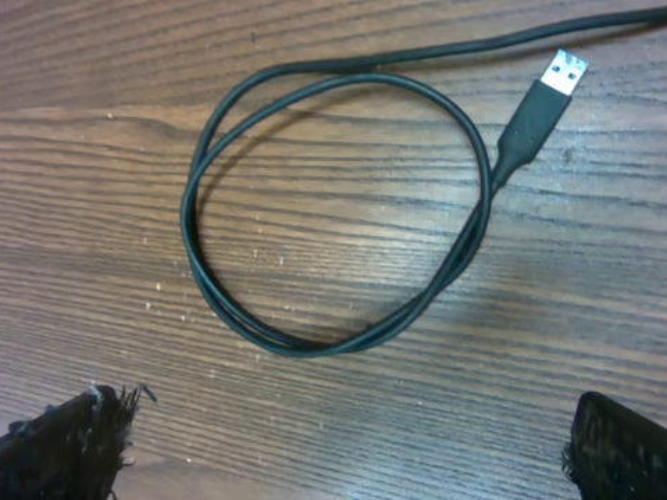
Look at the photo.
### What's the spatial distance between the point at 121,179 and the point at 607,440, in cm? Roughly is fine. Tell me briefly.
Estimated: 22 centimeters.

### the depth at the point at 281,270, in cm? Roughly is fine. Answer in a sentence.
That's 19 centimeters.

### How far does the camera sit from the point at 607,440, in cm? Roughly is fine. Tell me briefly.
Depth: 8 centimeters.

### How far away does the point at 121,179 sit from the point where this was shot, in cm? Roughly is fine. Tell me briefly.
About 22 centimeters from the camera.

